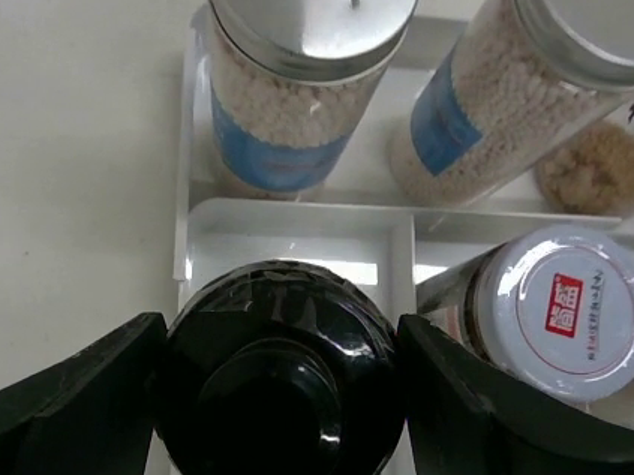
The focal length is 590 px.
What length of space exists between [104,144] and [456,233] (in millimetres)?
180

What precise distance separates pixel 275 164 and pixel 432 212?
8.3 centimetres

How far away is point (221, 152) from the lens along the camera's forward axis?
249mm

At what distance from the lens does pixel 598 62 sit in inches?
6.62

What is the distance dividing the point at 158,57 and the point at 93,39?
0.113 feet

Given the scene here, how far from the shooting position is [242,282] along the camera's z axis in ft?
0.418

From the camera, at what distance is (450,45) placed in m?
0.311

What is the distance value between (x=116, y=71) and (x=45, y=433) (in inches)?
10.12

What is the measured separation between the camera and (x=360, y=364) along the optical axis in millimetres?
117

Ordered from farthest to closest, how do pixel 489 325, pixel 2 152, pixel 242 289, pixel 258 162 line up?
1. pixel 2 152
2. pixel 258 162
3. pixel 489 325
4. pixel 242 289

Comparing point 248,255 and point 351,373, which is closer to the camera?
point 351,373

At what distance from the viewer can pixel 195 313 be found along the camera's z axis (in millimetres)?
125

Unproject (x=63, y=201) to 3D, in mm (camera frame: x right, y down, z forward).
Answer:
(-123, -17, 281)

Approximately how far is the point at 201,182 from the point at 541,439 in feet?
0.731

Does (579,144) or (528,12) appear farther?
(579,144)

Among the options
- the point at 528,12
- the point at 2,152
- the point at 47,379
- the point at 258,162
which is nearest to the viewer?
the point at 47,379

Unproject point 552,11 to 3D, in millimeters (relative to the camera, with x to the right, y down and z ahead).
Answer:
(65, -63, 167)

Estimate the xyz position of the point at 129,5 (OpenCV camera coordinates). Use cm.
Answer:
(-10.0, -12.3, 31.1)

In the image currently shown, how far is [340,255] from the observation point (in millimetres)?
292

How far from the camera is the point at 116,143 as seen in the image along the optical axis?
0.958ft

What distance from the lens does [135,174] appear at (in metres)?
0.290

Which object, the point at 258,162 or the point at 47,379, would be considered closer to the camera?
the point at 47,379

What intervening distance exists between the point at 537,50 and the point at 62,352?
0.230 m
